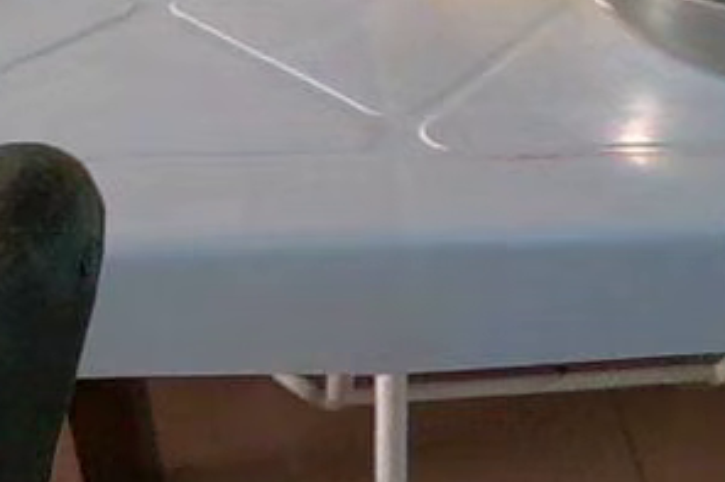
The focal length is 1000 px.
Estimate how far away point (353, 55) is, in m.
0.298
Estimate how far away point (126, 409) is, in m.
0.902
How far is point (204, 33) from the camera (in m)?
0.310
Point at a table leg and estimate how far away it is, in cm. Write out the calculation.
Location: (113, 419)
Endpoints: (80, 460), (155, 447)
Size in the image = sqrt((155 - 80)^2 + (460 - 447)^2) = 76 px
Physical size: about 7.0 cm
Depth = focal length * physical size / size in the image = 1000 * 7.0 / 76 = 92.1 cm
